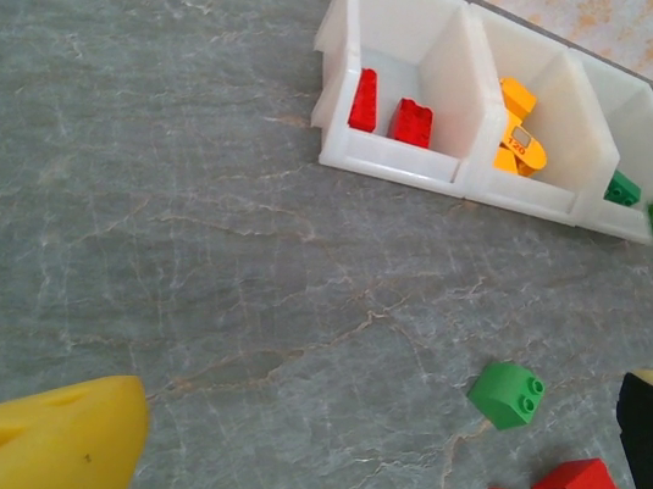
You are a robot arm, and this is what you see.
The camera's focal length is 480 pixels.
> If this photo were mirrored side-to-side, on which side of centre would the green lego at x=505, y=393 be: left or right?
left
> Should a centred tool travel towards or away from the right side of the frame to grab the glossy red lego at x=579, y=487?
towards
